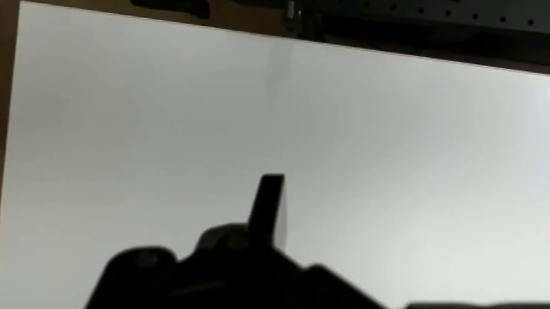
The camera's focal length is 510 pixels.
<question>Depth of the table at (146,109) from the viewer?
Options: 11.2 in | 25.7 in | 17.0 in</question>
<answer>25.7 in</answer>
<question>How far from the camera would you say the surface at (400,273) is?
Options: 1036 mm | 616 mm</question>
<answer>616 mm</answer>
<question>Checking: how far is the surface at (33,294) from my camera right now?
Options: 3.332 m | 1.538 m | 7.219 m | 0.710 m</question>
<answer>0.710 m</answer>
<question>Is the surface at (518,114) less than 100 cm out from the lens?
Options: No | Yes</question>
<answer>Yes</answer>
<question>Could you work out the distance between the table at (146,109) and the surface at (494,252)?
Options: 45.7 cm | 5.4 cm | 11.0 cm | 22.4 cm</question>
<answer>45.7 cm</answer>
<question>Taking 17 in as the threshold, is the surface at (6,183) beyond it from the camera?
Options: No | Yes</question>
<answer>Yes</answer>
